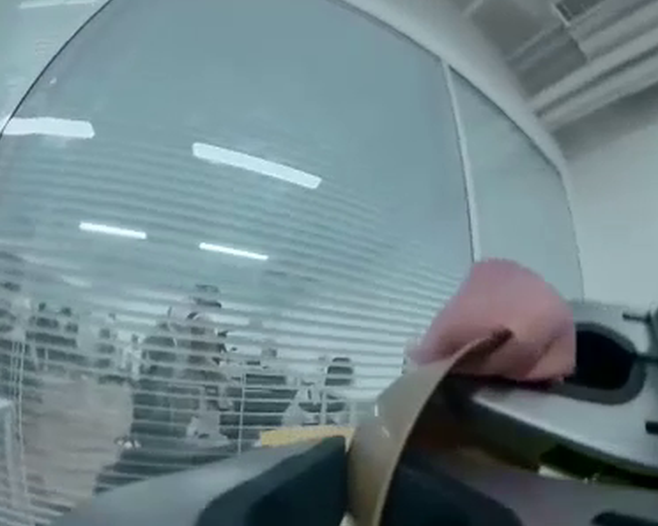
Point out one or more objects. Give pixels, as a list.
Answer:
- cloth (506, 323)

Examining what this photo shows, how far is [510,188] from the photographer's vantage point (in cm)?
87.0

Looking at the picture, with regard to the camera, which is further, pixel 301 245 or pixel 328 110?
pixel 328 110

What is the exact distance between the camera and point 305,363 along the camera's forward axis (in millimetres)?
414

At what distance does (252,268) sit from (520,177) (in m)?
1.11

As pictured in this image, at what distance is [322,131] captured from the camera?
556 millimetres

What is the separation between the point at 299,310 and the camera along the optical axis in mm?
435

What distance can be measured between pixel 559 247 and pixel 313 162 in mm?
1190

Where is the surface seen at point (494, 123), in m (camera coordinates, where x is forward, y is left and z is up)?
(0.972, -0.678, 0.615)

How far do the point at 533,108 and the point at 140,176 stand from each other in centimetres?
200.1

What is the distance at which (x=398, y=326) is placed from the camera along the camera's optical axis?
19.93 inches

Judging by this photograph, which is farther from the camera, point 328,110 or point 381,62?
point 381,62

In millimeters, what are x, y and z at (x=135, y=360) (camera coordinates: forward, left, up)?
(313, 273, -126)

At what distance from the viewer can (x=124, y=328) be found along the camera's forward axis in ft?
1.05

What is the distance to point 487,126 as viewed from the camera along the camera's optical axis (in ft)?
3.03

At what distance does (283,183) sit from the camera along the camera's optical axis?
1.592ft

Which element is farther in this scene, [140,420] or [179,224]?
[179,224]

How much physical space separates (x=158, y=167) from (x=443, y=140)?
73.4 centimetres
